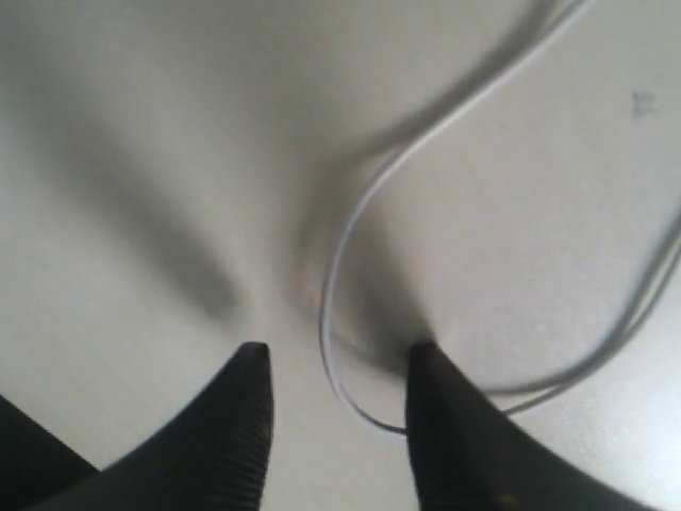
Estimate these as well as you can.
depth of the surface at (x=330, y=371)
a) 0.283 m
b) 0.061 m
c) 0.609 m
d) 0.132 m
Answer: d) 0.132 m
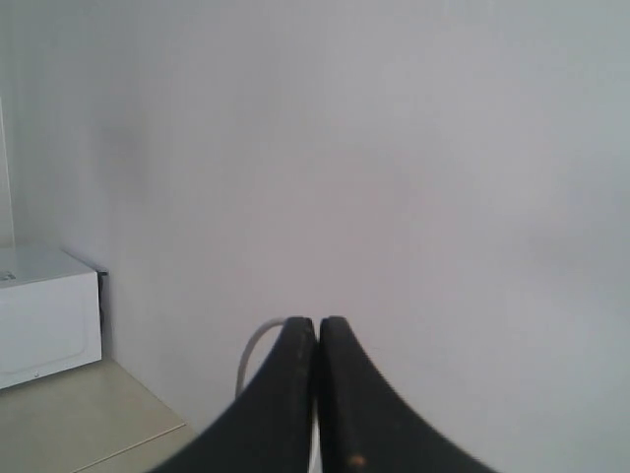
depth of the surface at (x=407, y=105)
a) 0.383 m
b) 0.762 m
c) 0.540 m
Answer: c) 0.540 m
